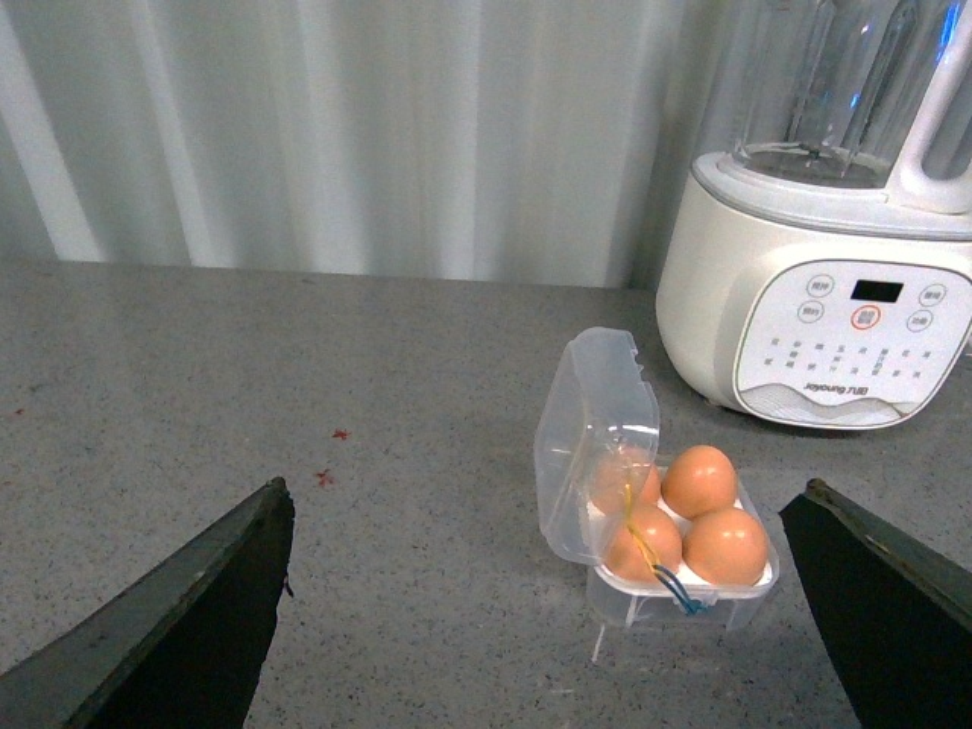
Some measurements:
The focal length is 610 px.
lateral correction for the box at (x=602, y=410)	Right.
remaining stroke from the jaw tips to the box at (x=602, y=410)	14 centimetres.
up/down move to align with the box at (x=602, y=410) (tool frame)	Down by 8 centimetres.
